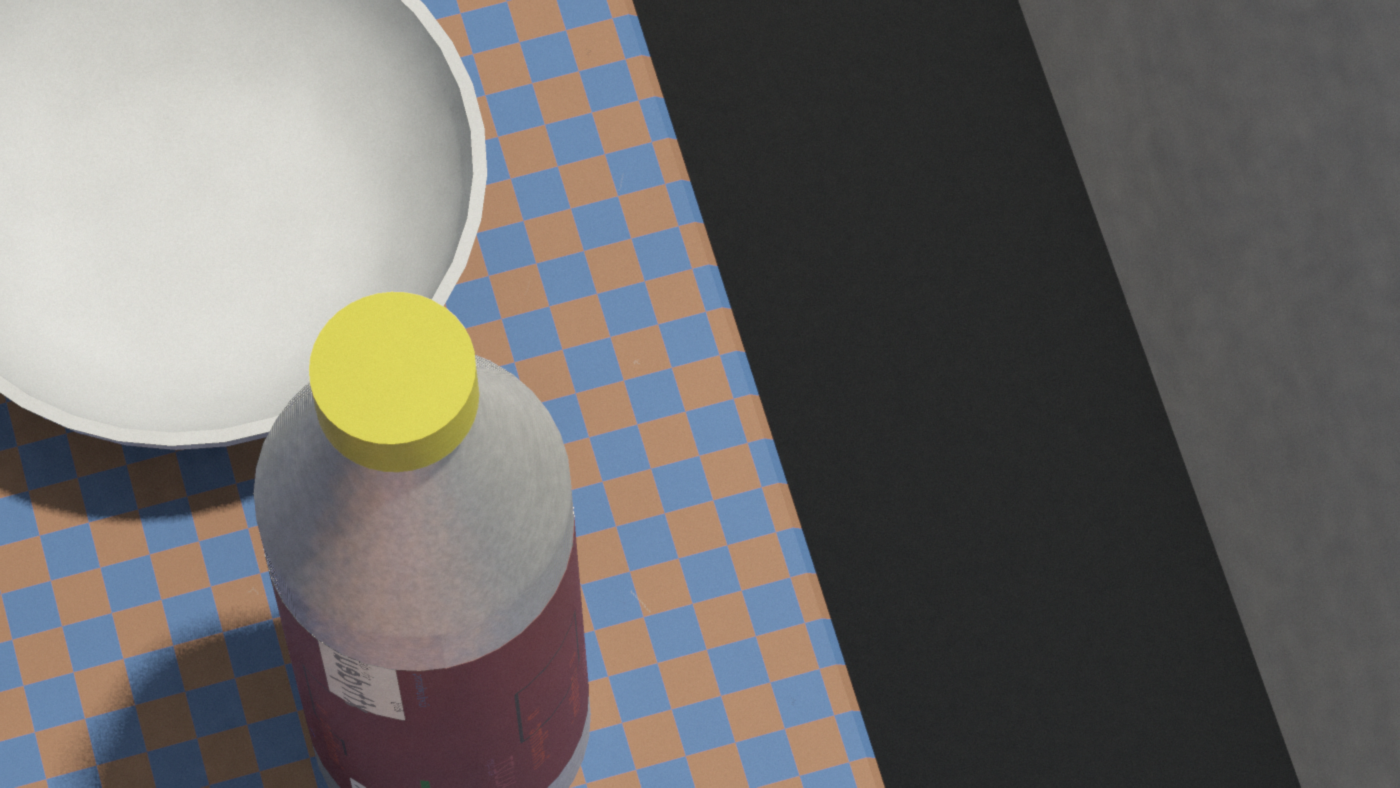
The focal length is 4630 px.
Depth of the bowl at pixel (x=217, y=200) from the viewer? Measure in cm. Answer: 104.7 cm
So how far away from us is the bottle at pixel (x=425, y=559) in this picture? Measure in cm. Answer: 85.8 cm
distance from camera to the surface at (x=130, y=423)? Measure in cm. Answer: 100.7 cm
